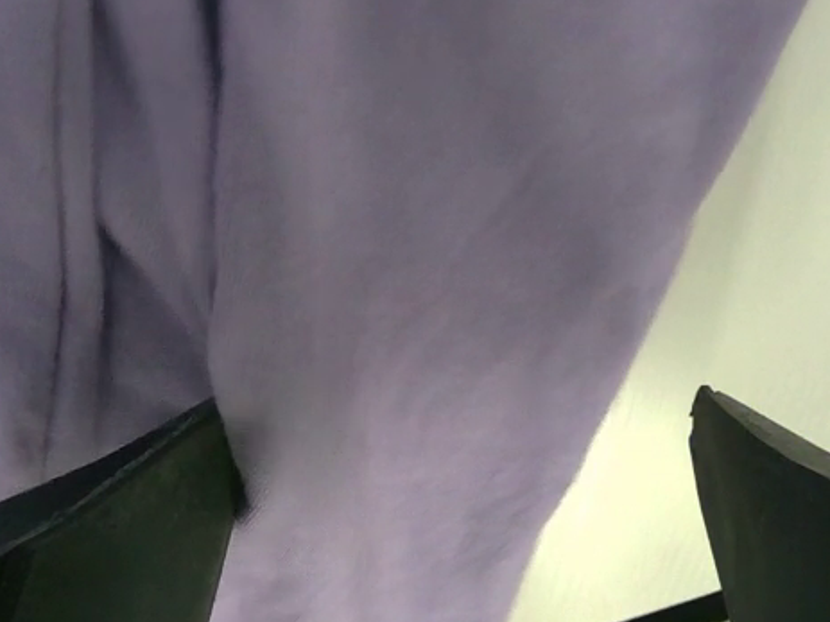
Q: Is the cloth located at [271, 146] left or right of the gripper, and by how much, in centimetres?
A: left: 3.0 centimeters
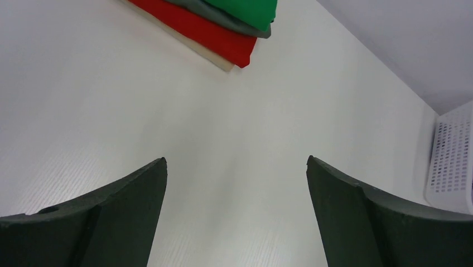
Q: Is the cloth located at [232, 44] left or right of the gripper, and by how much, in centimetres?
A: left: 0.9 centimeters
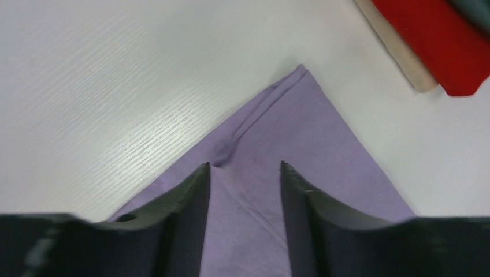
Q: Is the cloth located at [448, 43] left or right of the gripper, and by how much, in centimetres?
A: right: 16.2 centimeters
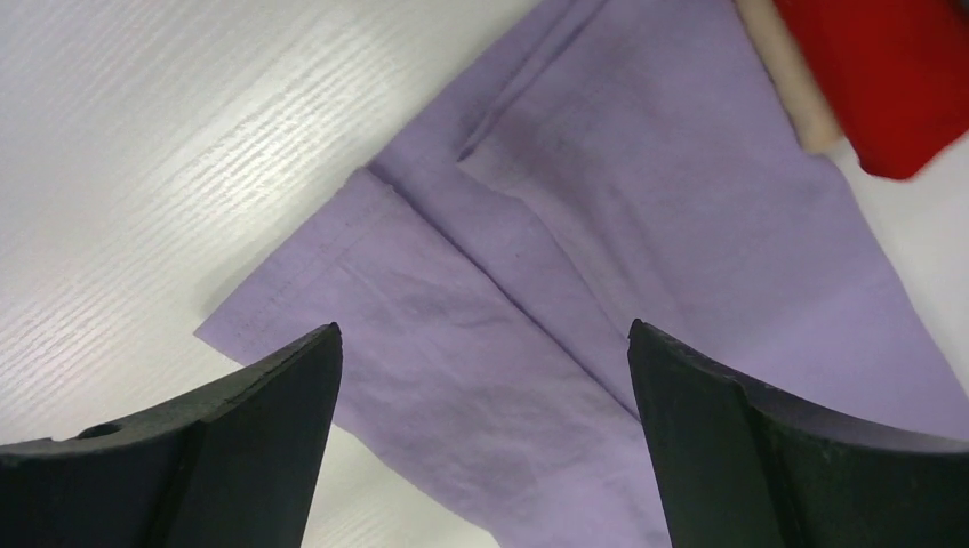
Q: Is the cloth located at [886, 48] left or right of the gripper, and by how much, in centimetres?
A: right: 12.4 centimeters
